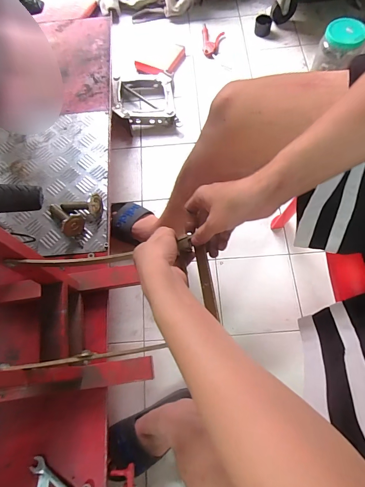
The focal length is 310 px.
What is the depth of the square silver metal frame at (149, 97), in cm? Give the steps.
Endpoints: (112, 100), (174, 100)
Actual span ≈ 20.6 cm
Span in pixels = 174 - 112 = 62 px
Depth = focal length * actual span / span in pixels = 310 * 20.6 / 62 = 103.0 cm
